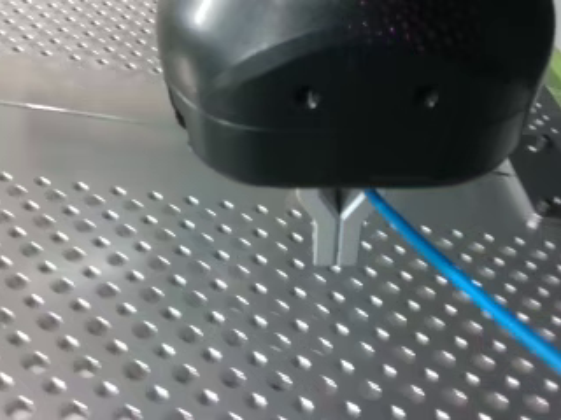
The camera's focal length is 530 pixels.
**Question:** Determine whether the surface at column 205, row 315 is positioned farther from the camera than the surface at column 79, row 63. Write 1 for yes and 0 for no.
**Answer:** 0

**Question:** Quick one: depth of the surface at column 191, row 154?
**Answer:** That's 13.3 in.

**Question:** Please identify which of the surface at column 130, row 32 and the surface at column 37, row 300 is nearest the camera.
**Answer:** That's the surface at column 37, row 300.

